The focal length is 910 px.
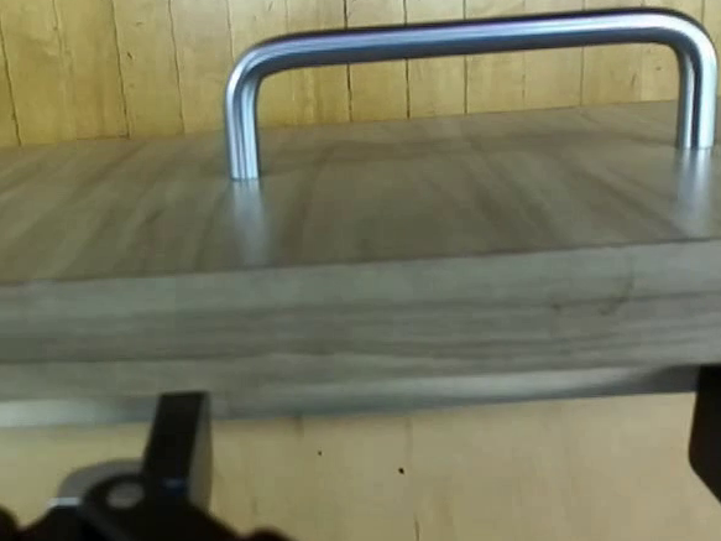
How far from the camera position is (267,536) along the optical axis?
98mm

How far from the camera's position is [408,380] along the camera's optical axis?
5.95 inches

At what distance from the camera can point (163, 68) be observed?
34.70 inches

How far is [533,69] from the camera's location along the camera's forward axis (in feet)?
2.953

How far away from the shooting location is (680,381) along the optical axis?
15.8 centimetres

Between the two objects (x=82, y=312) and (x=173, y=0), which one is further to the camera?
(x=173, y=0)

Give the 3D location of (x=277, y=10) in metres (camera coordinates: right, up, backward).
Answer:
(-0.081, 0.248, -0.873)

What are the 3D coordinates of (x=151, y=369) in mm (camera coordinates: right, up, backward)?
(-35, -17, -149)

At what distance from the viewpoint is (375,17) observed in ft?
2.881

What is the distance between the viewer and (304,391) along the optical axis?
151mm

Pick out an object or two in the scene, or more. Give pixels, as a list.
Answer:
- metal handle (473, 31)

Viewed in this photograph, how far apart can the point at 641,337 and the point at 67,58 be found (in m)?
0.827

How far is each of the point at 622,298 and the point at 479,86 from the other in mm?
776

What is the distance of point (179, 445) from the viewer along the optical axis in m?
0.128

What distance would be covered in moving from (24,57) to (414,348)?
32.72 inches

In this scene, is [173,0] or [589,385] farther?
[173,0]

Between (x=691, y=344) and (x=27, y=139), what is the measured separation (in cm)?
85.0
